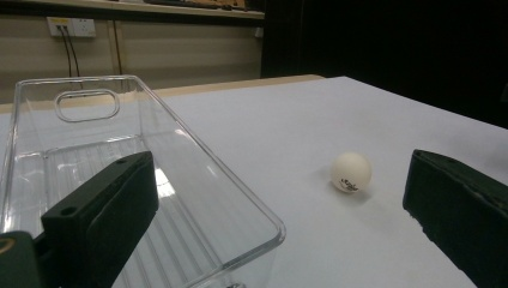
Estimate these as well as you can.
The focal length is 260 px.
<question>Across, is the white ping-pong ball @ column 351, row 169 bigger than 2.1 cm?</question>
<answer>yes</answer>
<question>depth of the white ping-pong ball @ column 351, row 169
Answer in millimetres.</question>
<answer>243 mm</answer>
